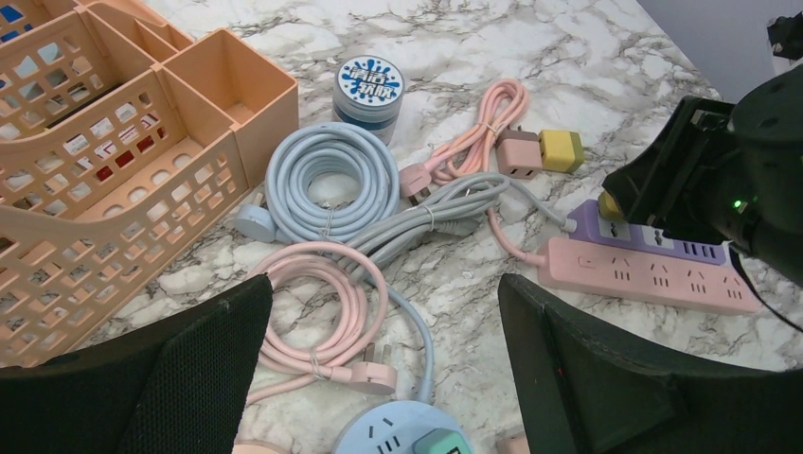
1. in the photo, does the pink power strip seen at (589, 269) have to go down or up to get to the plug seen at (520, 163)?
up
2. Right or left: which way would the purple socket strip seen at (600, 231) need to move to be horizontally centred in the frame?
left
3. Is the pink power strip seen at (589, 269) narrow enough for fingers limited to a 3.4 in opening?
Yes
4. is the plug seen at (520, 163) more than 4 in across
No
